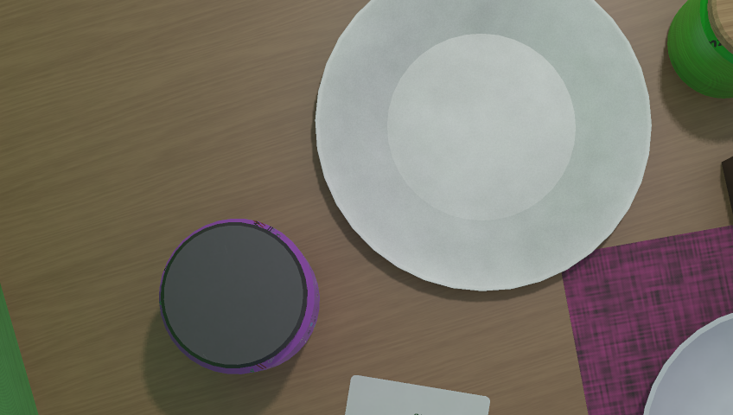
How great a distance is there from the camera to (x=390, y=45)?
0.942 metres

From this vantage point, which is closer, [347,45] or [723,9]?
[723,9]

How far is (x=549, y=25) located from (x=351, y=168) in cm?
15.1

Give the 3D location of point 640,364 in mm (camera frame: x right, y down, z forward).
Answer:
(167, 96, 935)

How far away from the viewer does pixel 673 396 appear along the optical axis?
91.7cm

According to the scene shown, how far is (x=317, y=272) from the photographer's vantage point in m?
0.940

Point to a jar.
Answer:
[239,296]

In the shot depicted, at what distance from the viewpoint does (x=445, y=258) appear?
3.039 ft

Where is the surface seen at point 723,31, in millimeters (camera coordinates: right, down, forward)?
(195, -96, 833)

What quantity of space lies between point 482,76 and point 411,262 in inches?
4.93

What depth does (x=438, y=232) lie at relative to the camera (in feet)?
3.063

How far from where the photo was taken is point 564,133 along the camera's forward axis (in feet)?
3.097

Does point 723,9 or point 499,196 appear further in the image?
point 499,196

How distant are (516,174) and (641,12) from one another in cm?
12.9

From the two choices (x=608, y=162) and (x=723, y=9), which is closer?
(x=723, y=9)

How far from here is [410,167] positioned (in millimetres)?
942

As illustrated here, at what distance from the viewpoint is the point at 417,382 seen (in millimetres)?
934

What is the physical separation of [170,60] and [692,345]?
36.3 cm
